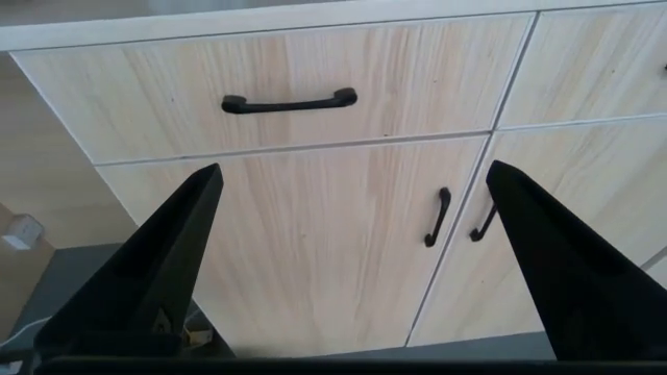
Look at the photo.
What distance is the drawer handle at (x=289, y=102) from the camera at? 12.3 inches
The surface at (x=20, y=293) further away than the surface at (x=170, y=183)? Answer yes or no. yes
Of the surface at (x=378, y=140) and the surface at (x=577, y=150), which is a longer way from the camera? the surface at (x=577, y=150)
